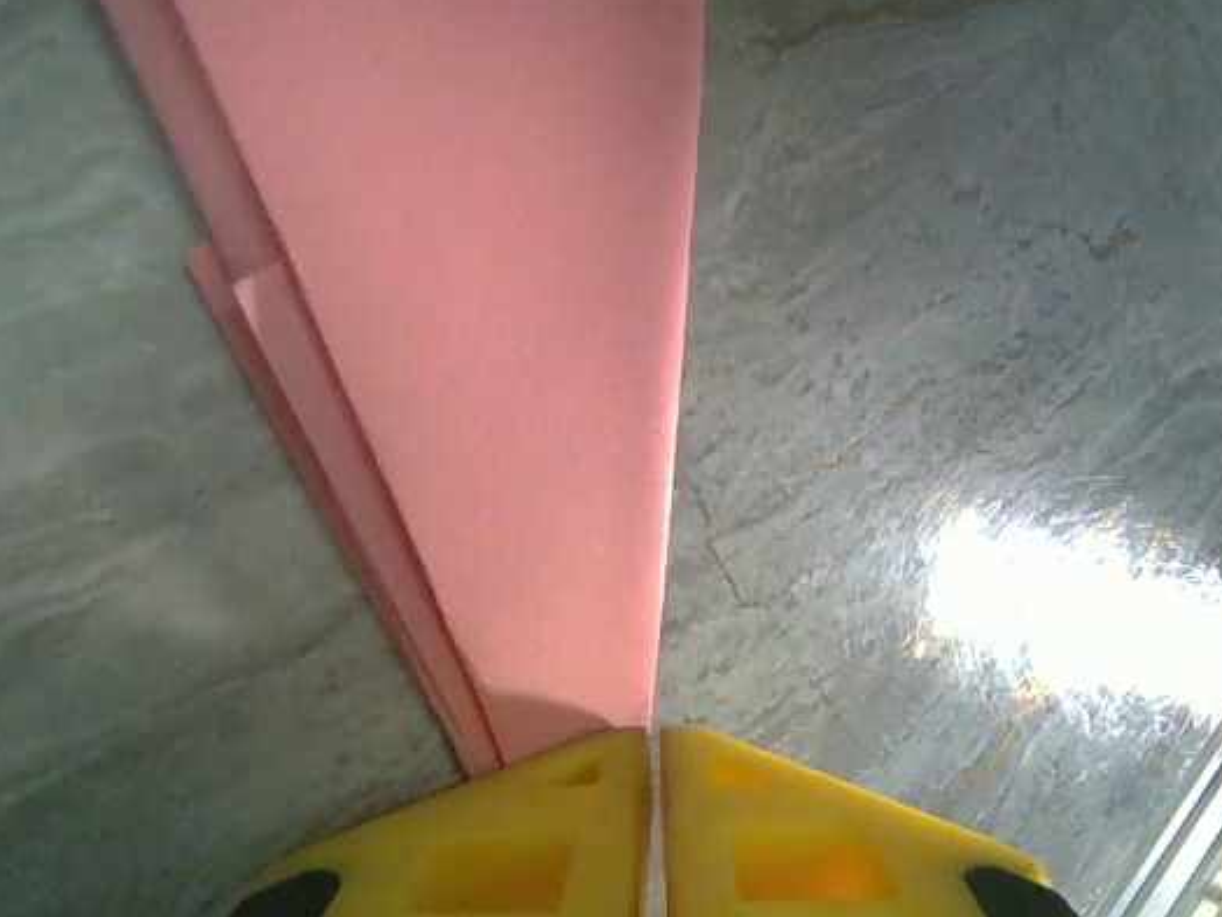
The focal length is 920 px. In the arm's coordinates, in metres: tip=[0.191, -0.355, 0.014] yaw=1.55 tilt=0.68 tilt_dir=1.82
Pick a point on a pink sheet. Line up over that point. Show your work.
Pink sheet: at (427, 85)
Spot straight below the gripper: (633, 769)
Offset right in the image ≈ -0.019 m
Offset up in the image ≈ 0.065 m
Image right, in the arm's axes = (cos(yaw), sin(yaw)) = (cos(1.55), sin(1.55)) = (0.021, 1.000)
Image up, in the arm's axes = (-sin(yaw), cos(yaw)) = (-1.000, 0.021)
Move = offset right · image right + offset up · image up = -0.019 · (0.021, 1.000) + 0.065 · (-1.000, 0.021) = (-0.065, -0.018) m
Target = tip + move = (0.191, -0.355) + (-0.065, -0.018) = (0.126, -0.373) m
Length of the move = √((-0.065)² + (-0.018)²) = 0.067 m
Lined up already (within 0.02 m)? 0.067 ≥ 0.02, so no
